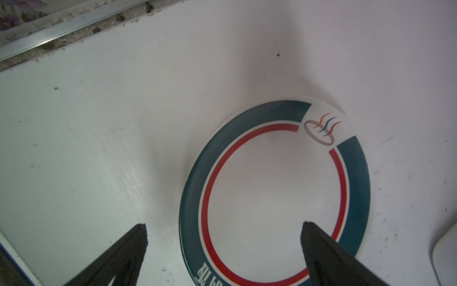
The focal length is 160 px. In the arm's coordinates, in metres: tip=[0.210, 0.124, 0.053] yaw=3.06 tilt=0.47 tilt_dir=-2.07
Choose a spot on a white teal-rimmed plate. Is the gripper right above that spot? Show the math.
White teal-rimmed plate: pixel (280, 170)
Spot straight below the gripper: (216, 204)
Error right in the picture ≈ 0.055 m
Error up in the picture ≈ 0.025 m
Picture right, in the arm's axes = (cos(yaw), sin(yaw)) = (cos(3.06), sin(3.06)) = (-0.997, 0.082)
Picture up, in the arm's axes = (-sin(yaw), cos(yaw)) = (-0.082, -0.997)
Move = error right × picture right + error up × picture up = 0.055 × (-0.997, 0.082) + 0.025 × (-0.082, -0.997) = (-0.057, -0.020) m
New position = tip + move = (0.210, 0.124) + (-0.057, -0.020) = (0.153, 0.104) m
Length of the move = √((-0.057)² + (-0.020)²) = 0.060 m
Lined up (within 0.02 m)? 0.060 ≥ 0.02, so no
